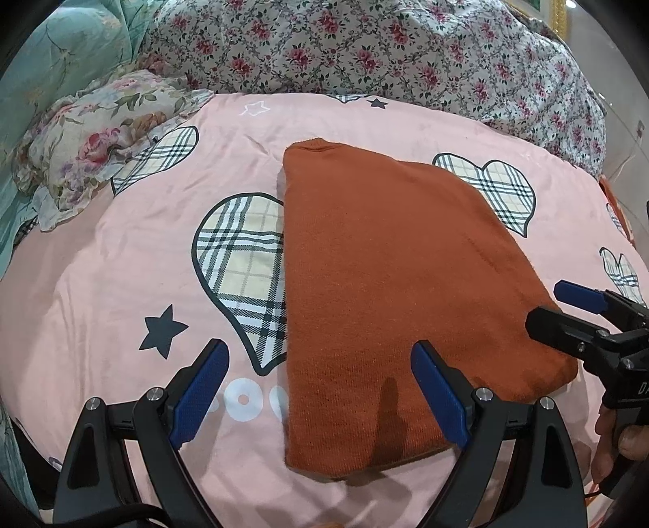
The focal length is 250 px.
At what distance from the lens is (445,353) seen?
142 millimetres

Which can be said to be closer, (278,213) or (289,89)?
(278,213)

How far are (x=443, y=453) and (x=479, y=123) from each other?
0.653 metres

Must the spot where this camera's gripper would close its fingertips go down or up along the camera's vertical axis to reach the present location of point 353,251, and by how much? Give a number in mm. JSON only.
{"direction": "up", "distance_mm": 51}

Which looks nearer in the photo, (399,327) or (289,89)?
(399,327)

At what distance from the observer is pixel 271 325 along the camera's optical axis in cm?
18.6

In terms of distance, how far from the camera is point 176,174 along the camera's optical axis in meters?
0.311

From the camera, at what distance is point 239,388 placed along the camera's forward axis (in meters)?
0.154

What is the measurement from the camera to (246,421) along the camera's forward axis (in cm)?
14.0

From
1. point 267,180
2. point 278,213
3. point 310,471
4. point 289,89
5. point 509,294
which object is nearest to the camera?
point 310,471

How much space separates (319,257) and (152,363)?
0.508ft

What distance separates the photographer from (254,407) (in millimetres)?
147

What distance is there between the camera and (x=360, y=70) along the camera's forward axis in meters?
0.403

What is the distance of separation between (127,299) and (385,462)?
0.245 m

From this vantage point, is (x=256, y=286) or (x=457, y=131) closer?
(x=256, y=286)

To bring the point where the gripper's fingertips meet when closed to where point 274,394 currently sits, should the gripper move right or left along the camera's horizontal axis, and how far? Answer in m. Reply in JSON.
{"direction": "left", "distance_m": 0.030}

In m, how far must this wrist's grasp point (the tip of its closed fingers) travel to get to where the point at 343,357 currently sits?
0.019

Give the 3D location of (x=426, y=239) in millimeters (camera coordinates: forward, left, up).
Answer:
(195, -89, 29)

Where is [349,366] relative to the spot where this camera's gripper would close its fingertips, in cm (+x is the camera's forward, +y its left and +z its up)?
(0.3, -1.7, -1.7)

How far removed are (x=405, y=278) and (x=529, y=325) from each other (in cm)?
9.3

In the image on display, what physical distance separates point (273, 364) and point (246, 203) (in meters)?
0.185

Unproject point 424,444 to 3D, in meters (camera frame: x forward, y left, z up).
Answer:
(0.111, -0.061, -0.099)

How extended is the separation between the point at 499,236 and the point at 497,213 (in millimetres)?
136

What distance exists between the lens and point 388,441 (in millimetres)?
113

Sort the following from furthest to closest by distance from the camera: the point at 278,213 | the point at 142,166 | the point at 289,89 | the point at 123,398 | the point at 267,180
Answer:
the point at 289,89 > the point at 142,166 > the point at 267,180 > the point at 278,213 > the point at 123,398

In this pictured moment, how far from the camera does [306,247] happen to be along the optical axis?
0.590 ft

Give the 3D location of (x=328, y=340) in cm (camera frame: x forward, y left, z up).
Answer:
(14.1, -0.5, -3.8)
